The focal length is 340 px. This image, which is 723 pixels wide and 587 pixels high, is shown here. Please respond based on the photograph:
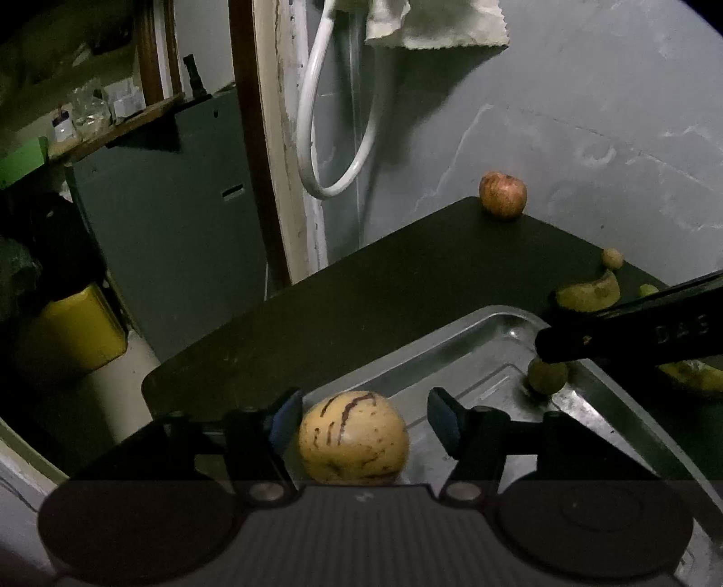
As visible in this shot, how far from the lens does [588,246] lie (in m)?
0.353

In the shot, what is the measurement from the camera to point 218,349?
0.777 ft

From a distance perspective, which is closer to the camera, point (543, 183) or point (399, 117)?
point (543, 183)

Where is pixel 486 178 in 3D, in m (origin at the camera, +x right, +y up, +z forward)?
(0.150, 0.170, 0.379)

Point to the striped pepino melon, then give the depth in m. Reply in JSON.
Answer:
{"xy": [353, 437], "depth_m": 0.132}

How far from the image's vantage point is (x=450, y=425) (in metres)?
0.111

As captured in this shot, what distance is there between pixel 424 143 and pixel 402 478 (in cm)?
47.4

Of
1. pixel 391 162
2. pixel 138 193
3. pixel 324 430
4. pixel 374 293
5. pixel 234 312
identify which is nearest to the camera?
pixel 324 430

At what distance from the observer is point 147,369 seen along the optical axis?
1.137m

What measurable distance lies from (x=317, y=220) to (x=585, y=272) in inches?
18.46

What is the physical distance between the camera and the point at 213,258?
886mm

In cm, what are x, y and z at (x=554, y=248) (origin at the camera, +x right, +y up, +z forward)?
(21.9, 7.6, 34.5)

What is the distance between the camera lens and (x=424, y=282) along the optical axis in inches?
11.64

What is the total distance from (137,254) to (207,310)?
0.300 m

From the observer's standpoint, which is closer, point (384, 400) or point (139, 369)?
point (384, 400)

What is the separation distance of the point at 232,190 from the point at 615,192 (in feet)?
2.925

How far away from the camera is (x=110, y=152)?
1.694ft

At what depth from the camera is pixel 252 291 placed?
105.0 cm
